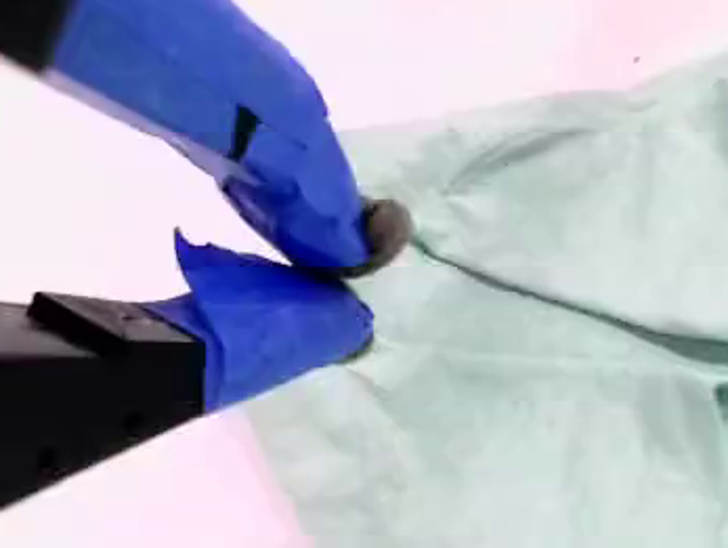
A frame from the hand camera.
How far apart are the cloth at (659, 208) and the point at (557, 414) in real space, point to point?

5.5 centimetres

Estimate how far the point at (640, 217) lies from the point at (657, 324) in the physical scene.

3.1 centimetres

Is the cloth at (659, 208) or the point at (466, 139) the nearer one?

the cloth at (659, 208)

